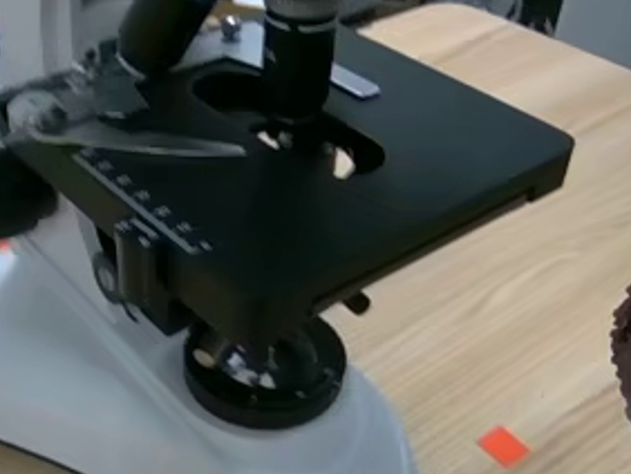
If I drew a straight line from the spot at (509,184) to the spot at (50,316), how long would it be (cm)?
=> approx 22.0 centimeters
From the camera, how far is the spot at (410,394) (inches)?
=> Looks like 18.1 inches.
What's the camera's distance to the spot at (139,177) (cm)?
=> 25.7 centimeters, roughly.
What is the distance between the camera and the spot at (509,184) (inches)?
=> That's 10.9 inches.
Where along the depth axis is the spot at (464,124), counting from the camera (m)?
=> Approximately 0.301 meters.
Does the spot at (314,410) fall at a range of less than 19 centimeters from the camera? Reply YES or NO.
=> NO
